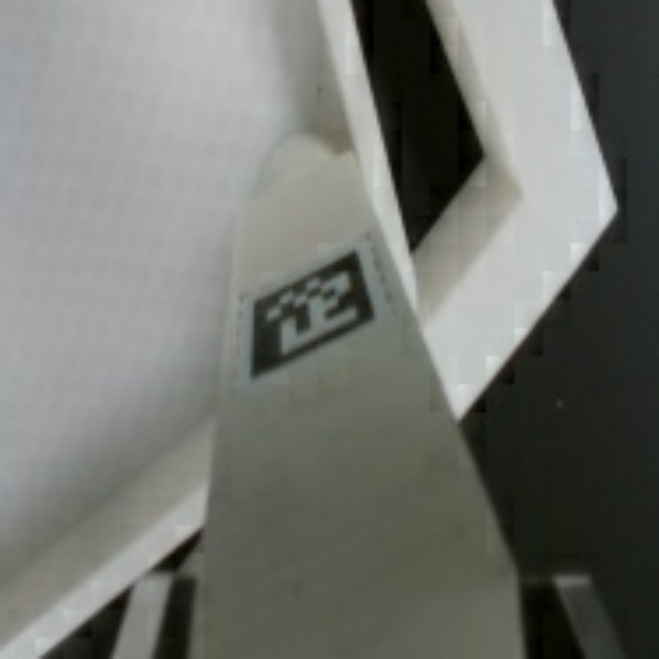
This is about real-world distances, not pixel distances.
Measured point to point, pixel (x=544, y=177) and pixel (x=237, y=251) are 8.4 cm apart.
Relative to the camera, pixel (x=643, y=509) sits at a depth of 21.2 cm.
The estimated depth of pixel (x=262, y=89) from the camera is 16.5 cm.
Looking through the camera, pixel (x=103, y=329) is about 17.4 cm away.
Of pixel (x=516, y=149) and pixel (x=237, y=251), the one in front from the camera's view is pixel (x=237, y=251).
Along the camera's viewing axis, pixel (x=544, y=177) is 15.1 cm out.
